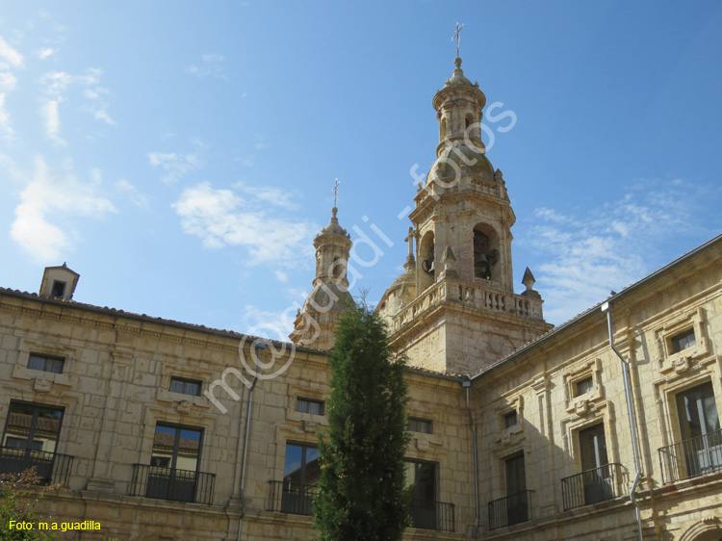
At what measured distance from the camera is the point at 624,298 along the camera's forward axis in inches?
653

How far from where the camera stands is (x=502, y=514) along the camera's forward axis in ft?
64.0

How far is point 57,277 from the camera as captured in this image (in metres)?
19.8

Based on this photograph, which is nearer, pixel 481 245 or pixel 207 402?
pixel 207 402

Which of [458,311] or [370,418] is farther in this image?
[458,311]

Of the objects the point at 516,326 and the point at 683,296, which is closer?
the point at 683,296

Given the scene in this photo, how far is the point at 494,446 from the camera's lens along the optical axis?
20469mm

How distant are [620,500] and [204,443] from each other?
942 centimetres

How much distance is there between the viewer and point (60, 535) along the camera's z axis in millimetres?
16109

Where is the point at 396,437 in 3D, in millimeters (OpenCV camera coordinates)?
(674, 3202, 14812)

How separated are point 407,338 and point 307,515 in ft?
32.0

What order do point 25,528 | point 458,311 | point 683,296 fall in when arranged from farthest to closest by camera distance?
point 458,311 > point 683,296 > point 25,528

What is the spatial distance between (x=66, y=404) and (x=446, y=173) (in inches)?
652

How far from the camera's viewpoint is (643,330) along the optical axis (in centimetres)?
1620

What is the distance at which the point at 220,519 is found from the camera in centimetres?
1775

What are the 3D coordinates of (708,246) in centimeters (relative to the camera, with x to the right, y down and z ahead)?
(652, -44, 1452)

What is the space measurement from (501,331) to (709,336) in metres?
11.3

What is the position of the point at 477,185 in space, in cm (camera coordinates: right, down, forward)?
(432, -315, 2853)

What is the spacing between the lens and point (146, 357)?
18.7 metres

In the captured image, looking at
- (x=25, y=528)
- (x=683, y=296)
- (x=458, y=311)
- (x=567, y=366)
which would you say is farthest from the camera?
(x=458, y=311)

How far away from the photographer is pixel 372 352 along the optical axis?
50.8 ft

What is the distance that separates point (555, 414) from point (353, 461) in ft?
20.5

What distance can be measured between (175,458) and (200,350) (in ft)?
8.82
